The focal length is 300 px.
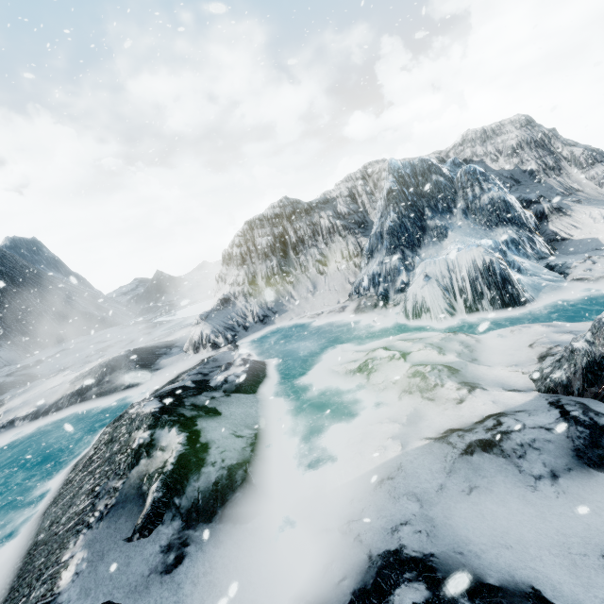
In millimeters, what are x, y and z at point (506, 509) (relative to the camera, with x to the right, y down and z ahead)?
(2015, 2043, 2979)

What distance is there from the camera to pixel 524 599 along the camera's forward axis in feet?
7.26

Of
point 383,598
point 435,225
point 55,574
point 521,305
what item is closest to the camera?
point 383,598

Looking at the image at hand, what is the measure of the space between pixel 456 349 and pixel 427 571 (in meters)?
4.28

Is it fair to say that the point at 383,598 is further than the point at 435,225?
No

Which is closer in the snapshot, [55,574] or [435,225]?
[55,574]

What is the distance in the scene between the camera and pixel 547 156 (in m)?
13.7

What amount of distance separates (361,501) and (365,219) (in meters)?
14.4

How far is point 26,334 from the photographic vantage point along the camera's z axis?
2269 cm

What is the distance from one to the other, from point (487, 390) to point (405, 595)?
10.5 ft

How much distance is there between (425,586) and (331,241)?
540 inches

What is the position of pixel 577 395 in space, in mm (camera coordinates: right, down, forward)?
(3487, 1190, 3828)

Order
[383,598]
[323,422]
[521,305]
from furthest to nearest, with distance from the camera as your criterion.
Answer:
[521,305], [323,422], [383,598]

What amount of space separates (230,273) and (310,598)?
13431 millimetres

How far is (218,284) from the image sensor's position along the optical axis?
15.6 m

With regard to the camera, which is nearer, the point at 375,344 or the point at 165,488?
the point at 165,488

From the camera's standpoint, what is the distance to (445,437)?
155 inches

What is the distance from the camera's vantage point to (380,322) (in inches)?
359

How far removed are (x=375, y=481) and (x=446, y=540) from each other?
1034mm

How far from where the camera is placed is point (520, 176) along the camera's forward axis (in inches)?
544

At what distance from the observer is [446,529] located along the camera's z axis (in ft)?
9.54

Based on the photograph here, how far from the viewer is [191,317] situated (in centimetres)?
2088

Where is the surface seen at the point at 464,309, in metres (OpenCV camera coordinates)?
(4.18, 0.18, 7.76)
